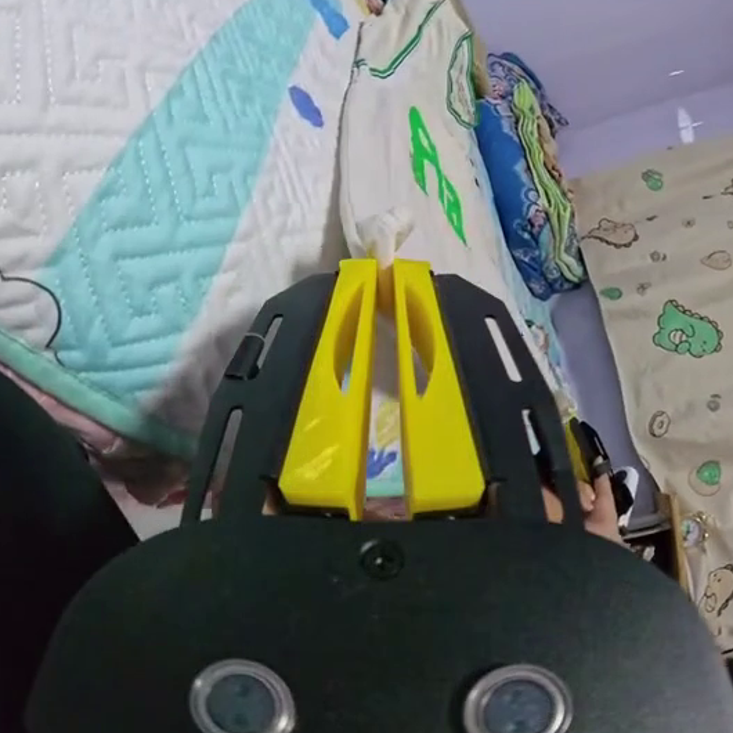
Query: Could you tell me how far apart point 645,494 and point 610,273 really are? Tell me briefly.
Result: Straight-line distance, point 645,494 to point 610,273: 36.9 inches.
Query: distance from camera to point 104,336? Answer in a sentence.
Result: From the look of it, point 104,336 is 6.1 inches from the camera.
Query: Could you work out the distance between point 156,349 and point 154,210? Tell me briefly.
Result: The Euclidean distance from point 156,349 to point 154,210 measures 2.6 inches.
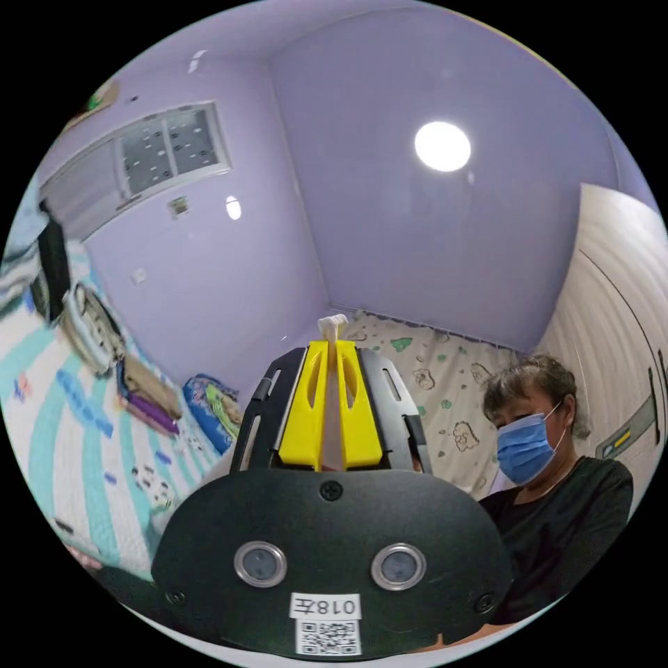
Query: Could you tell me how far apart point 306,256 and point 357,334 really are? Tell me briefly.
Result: Straight-line distance, point 306,256 to point 357,334: 55.3 inches.
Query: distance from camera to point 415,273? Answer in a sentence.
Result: From the look of it, point 415,273 is 87.2 inches from the camera.
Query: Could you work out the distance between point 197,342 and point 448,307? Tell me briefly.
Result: The Euclidean distance from point 197,342 to point 448,307 measures 119.1 inches.
